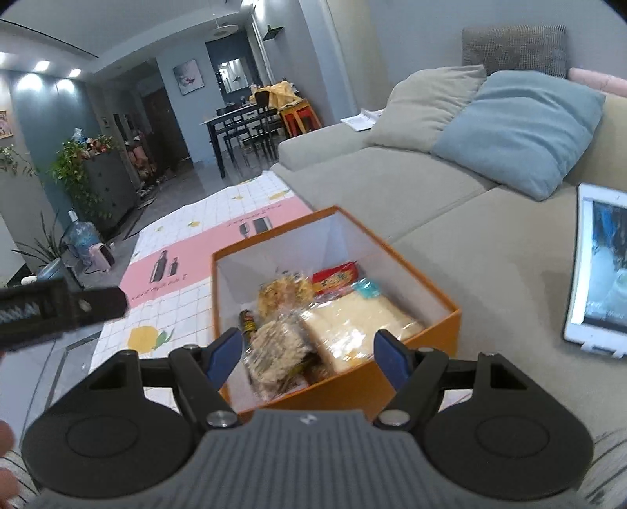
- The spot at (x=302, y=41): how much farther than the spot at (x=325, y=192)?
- 1.48 m more distance.
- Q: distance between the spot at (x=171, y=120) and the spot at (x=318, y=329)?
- approx 5.91 m
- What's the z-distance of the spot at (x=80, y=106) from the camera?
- 2.73 m from the camera.
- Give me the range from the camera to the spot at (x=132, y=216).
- Looks like 3.28 m.
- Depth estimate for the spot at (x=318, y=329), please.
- Its depth is about 0.32 m.
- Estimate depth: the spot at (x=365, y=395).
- Approximately 0.23 m.
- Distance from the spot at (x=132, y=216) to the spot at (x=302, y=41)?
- I'd say 2.90 m.
